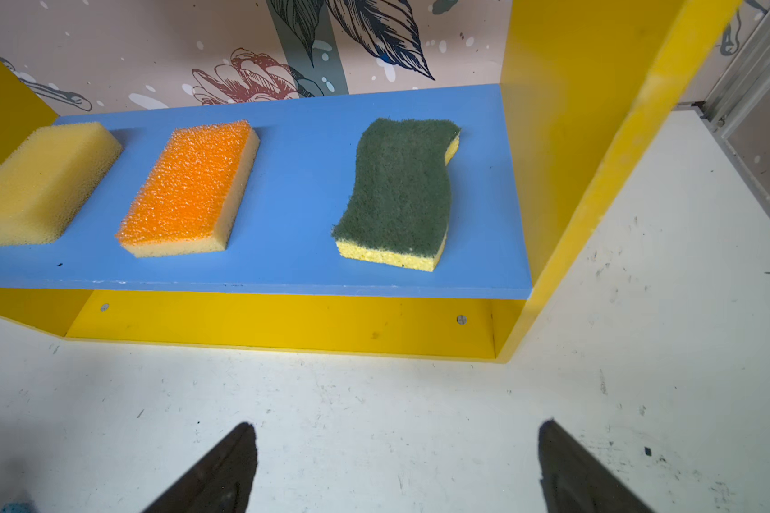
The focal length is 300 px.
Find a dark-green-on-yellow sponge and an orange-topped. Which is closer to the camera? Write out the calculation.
Dark-green-on-yellow sponge: at (391, 228), depth ≈ 18.4 cm
Orange-topped: at (181, 215), depth ≈ 21.3 cm
Comparison: 18.4 < 21.3
Closer to the camera: dark-green-on-yellow sponge
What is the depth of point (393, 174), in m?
0.203
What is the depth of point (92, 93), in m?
0.539
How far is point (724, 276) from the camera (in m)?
0.314
